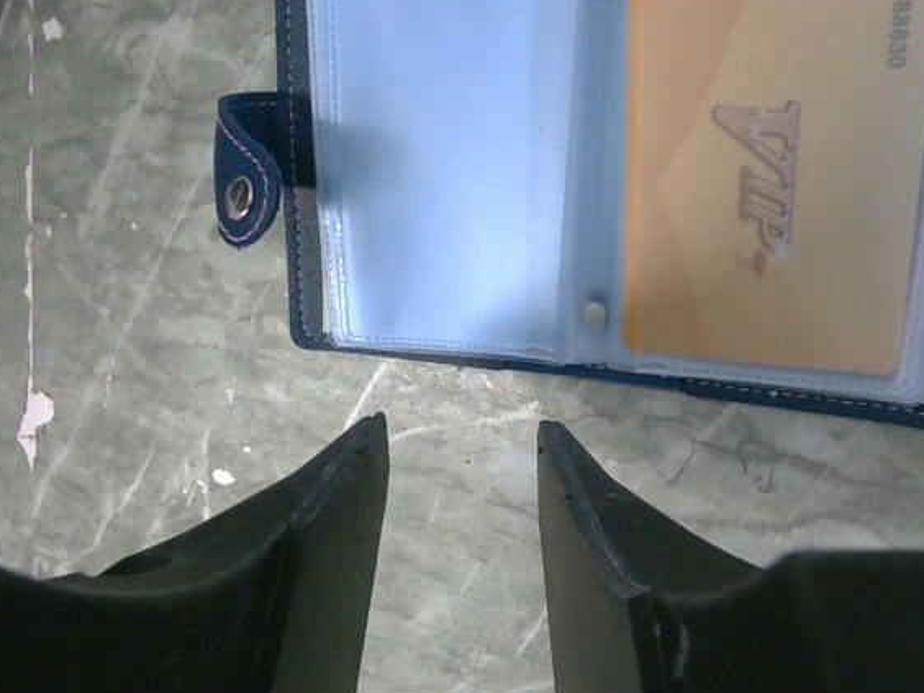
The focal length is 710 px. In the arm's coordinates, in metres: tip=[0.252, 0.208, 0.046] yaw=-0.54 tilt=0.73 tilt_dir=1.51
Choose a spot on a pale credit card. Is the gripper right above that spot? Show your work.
Pale credit card: at (779, 41)
Going straight down, the gripper lands at: (519, 387)
Error right in the image ≈ 0.056 m
Error up in the image ≈ 0.077 m
Image right, in the arm's axes = (cos(yaw), sin(yaw)) = (cos(-0.54), sin(-0.54)) = (0.858, -0.514)
Image up, in the arm's axes = (-sin(yaw), cos(yaw)) = (0.514, 0.858)
Move = error right × image right + error up × image up = 0.056 × (0.858, -0.514) + 0.077 × (0.514, 0.858) = (0.088, 0.037) m
Goal = tip + move = (0.252, 0.208) + (0.088, 0.037) = (0.340, 0.245) m
Distance to move = √(0.088² + 0.037²) = 0.095 m
Lined up (within 0.02 m)? 0.095 ≥ 0.02, so no
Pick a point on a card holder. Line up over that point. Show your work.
Card holder: at (441, 131)
Going straight down, the gripper lands at: (519, 387)
Error right in the image ≈ -0.013 m
Error up in the image ≈ 0.062 m
Image right, in the arm's axes = (cos(yaw), sin(yaw)) = (cos(-0.54), sin(-0.54)) = (0.858, -0.514)
Image up, in the arm's axes = (-sin(yaw), cos(yaw)) = (0.514, 0.858)
Move = error right × image right + error up × image up = -0.013 × (0.858, -0.514) + 0.062 × (0.514, 0.858) = (0.021, 0.060) m
Goal = tip + move = (0.252, 0.208) + (0.021, 0.060) = (0.273, 0.268) m
Distance to move = √(0.021² + 0.060²) = 0.064 m
Lined up before the move (within 0.02 m)? 0.064 ≥ 0.02, so no
